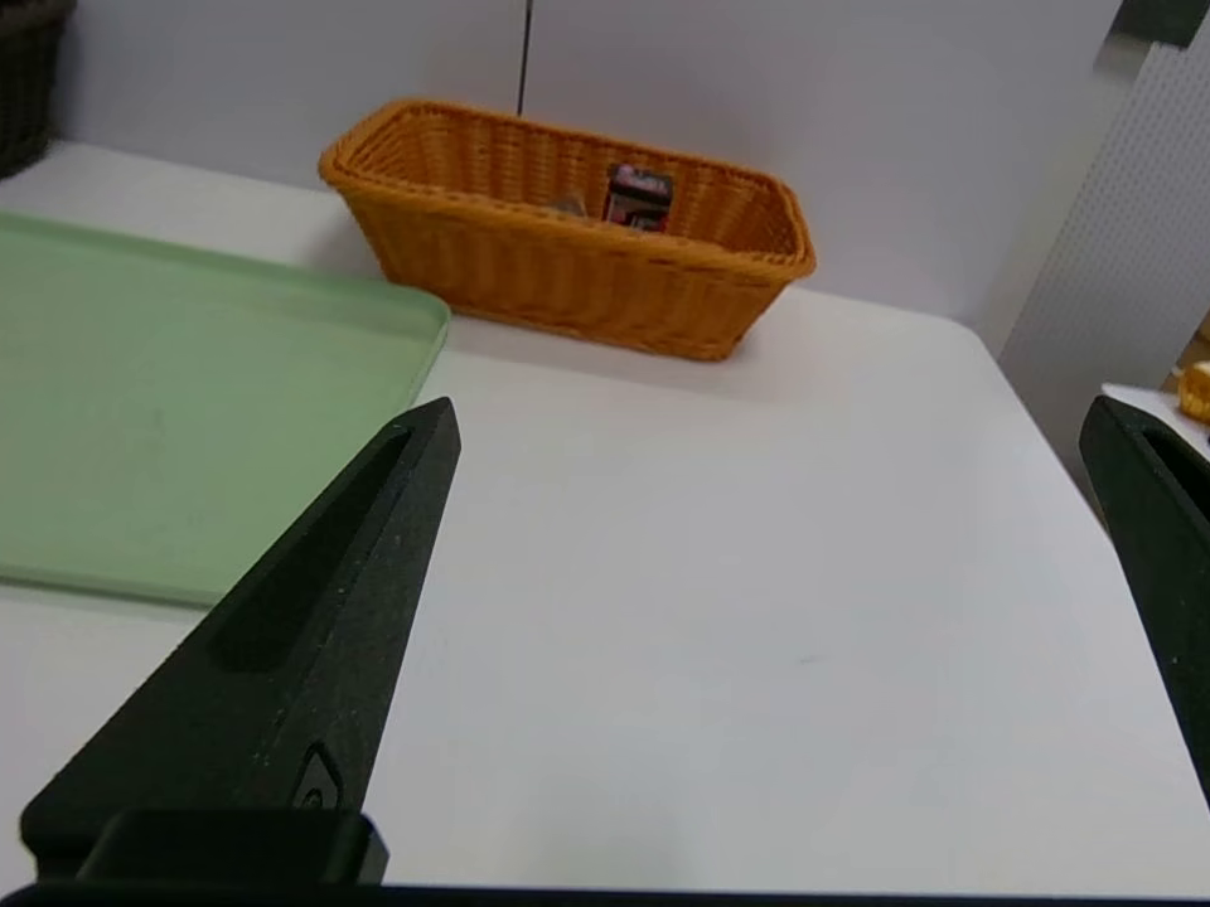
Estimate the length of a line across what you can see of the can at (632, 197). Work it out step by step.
Real size ≈ 4.2 cm
Edges: (607, 190), (670, 208)
Size in pixels = sqrt((670 - 607)^2 + (208 - 190)^2) = 66 px
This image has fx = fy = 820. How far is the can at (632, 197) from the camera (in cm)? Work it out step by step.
Depth = focal length * real size / size in pixels = 820 * 4.2 / 66 = 52.2 cm
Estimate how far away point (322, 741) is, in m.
0.080
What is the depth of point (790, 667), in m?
0.338
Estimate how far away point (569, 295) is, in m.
0.507
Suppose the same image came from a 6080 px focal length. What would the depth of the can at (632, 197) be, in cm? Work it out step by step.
Depth = focal length * real size / size in pixels = 6080 * 4.2 / 66 = 386.9 cm
